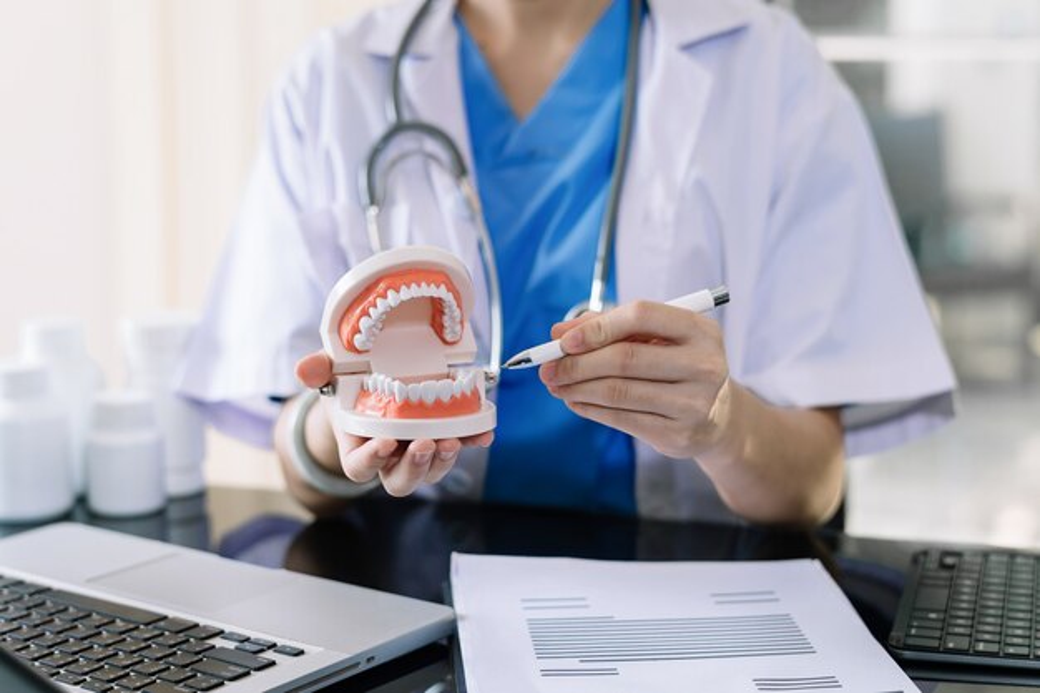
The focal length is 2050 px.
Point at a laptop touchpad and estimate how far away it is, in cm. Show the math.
Location: (191, 582)
Edges: (88, 580), (286, 582)
Size in pixels = sqrt((286 - 88)**2 + (582 - 580)**2) = 198 px
True size ~ 10.6 cm
Depth = focal length * true size / size in pixels = 2050 * 10.6 / 198 = 109.7 cm
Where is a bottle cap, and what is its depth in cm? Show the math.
Location: (156, 336)
Edges: (123, 346), (196, 323)
Size in pixels = sqrt((196 - 123)**2 + (346 - 323)**2) = 77 px
True size ~ 5.0 cm
Depth = focal length * true size / size in pixels = 2050 * 5.0 / 77 = 133.1 cm
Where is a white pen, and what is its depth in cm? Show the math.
Location: (557, 349)
Edges: (502, 366), (728, 291)
Size in pixels = sqrt((728 - 502)**2 + (366 - 291)**2) = 238 px
True size ~ 12.1 cm
Depth = focal length * true size / size in pixels = 2050 * 12.1 / 238 = 104.2 cm
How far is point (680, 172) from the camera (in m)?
1.290
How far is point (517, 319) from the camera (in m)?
1.297
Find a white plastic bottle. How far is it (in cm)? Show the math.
Location: (170, 407)
Edges: (150, 316), (191, 494)
Size in pixels = sqrt((191 - 150)**2 + (494 - 316)**2) = 183 px
True size ~ 11.8 cm
Depth = focal length * true size / size in pixels = 2050 * 11.8 / 183 = 132.2 cm
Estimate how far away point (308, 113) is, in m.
1.359
